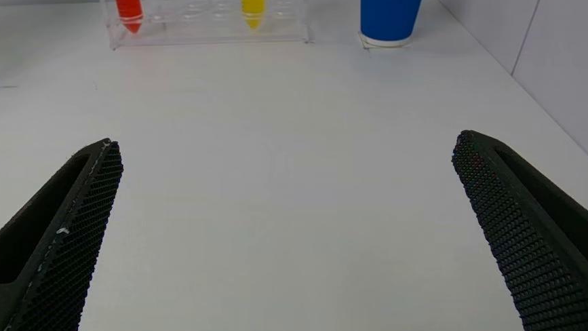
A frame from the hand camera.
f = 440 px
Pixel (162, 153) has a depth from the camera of 35.2 cm.
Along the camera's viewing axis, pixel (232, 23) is 55.2 cm out.
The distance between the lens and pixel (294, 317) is 24.1 cm.
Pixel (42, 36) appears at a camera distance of 54.0 cm.
